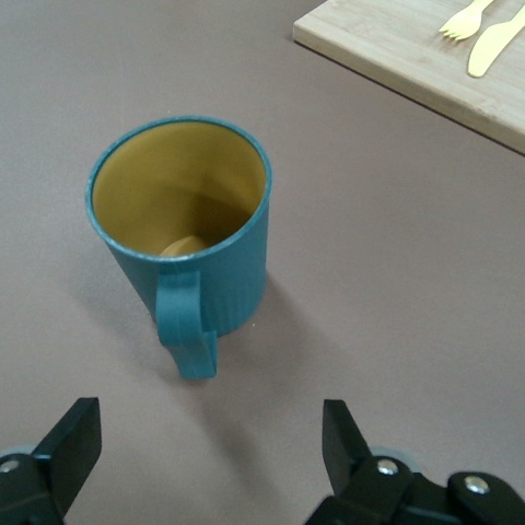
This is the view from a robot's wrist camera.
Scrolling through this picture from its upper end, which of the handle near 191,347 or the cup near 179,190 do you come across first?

The cup.

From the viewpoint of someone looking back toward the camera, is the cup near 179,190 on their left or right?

Right.

